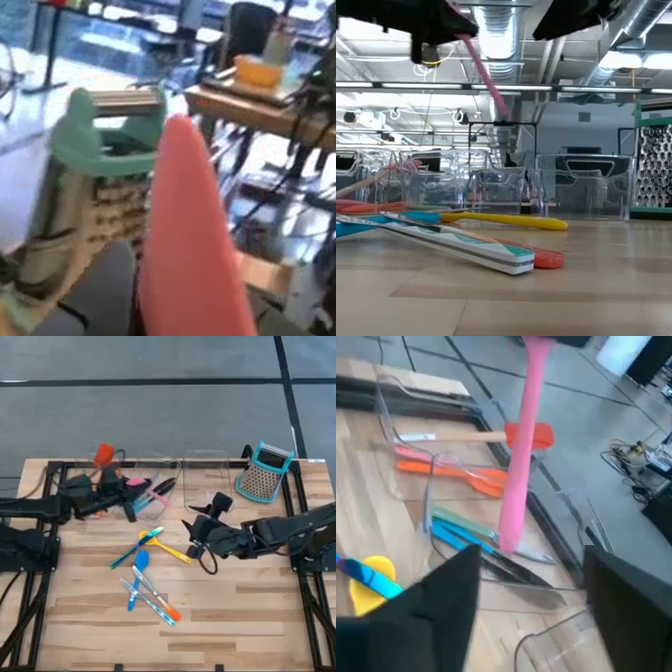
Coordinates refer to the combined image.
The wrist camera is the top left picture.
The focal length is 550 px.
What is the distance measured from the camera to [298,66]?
7.655 feet

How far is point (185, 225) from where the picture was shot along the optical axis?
0.073 m

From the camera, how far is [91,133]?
0.463 meters

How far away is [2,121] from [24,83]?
2.373 ft

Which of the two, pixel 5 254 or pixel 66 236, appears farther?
pixel 5 254

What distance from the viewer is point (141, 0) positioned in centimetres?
416.8

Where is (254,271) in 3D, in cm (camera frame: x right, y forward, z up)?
(11.3, 75.0, -13.9)

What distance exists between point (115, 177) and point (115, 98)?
2.83 inches

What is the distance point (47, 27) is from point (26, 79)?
0.579m

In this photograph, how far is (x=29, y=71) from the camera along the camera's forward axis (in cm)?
449.9

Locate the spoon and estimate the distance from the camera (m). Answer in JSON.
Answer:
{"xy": [185, 227], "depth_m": 0.073}

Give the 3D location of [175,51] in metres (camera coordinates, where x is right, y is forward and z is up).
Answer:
(0.040, 3.962, 0.840)

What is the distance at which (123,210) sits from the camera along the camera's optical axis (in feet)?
1.651

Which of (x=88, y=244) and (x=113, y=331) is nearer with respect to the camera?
(x=113, y=331)

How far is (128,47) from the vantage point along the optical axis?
434.8cm

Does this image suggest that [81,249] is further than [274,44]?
No

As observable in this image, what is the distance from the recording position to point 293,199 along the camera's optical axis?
9.554 feet
